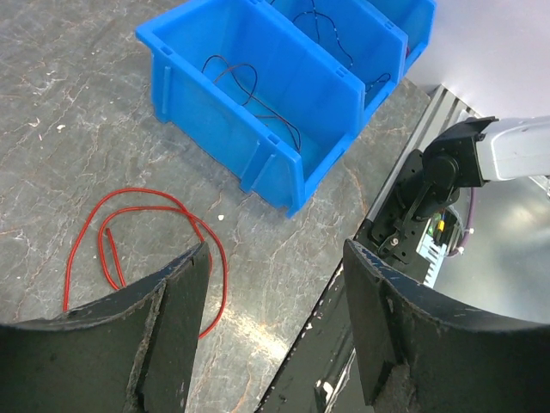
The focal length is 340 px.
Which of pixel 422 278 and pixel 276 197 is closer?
pixel 276 197

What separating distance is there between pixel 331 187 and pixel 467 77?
39.5 cm

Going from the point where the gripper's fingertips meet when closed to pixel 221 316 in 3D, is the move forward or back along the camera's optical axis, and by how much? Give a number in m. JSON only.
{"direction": "forward", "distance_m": 0.203}

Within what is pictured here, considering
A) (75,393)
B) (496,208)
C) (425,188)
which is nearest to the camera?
(75,393)

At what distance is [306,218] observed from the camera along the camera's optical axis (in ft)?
1.429

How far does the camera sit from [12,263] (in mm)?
306

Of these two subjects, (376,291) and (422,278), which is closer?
(376,291)

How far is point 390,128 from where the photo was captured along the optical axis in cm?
56.4

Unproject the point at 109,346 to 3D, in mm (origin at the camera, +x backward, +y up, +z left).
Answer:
(-61, -26, 31)

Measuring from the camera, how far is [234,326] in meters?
0.352

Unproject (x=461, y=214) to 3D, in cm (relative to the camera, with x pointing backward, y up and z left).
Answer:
(-53.5, -1.2, -29.0)

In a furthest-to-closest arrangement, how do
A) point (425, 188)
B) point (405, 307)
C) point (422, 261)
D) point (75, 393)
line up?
point (422, 261), point (425, 188), point (405, 307), point (75, 393)

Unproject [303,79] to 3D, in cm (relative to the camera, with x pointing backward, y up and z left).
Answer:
(-42.5, 16.1, -3.0)

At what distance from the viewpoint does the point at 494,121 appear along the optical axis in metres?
0.383

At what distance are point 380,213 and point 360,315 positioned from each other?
372 millimetres

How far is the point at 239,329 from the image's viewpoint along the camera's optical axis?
352 millimetres

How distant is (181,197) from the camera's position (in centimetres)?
38.8

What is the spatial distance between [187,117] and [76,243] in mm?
178

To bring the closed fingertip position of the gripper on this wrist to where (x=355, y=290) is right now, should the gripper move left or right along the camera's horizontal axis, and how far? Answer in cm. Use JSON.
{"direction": "right", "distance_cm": 3.0}

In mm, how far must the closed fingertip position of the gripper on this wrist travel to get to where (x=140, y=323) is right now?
80

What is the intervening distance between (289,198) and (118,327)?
32.6 cm

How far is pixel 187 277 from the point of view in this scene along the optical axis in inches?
4.45

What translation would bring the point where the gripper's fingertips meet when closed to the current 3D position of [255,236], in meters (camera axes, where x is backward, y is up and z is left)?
(-0.252, -0.015, 0.027)

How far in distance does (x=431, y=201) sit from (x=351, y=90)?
0.588ft

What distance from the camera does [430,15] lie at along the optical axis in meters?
0.566

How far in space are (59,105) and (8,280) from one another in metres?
0.199

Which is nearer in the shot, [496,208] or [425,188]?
[425,188]
